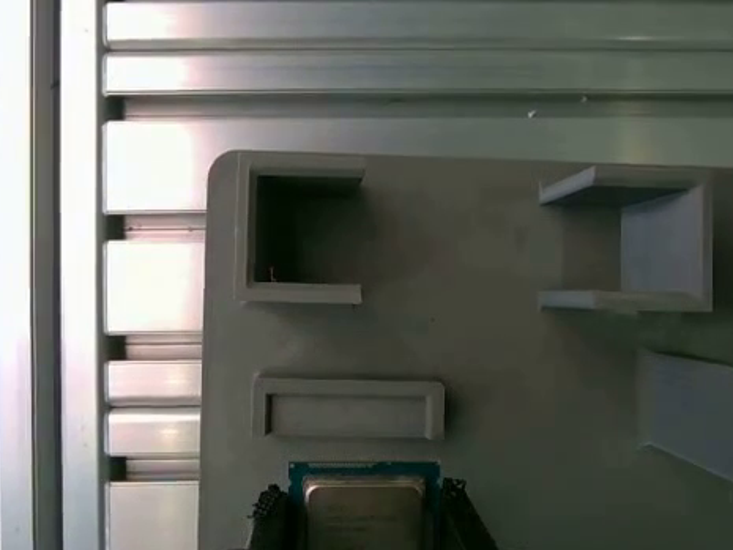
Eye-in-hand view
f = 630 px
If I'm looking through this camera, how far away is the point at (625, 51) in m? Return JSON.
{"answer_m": 0.218}
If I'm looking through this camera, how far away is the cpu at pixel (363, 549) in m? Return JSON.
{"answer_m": 0.144}
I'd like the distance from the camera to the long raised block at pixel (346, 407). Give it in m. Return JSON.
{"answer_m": 0.191}
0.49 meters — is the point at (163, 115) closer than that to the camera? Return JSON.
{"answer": true}
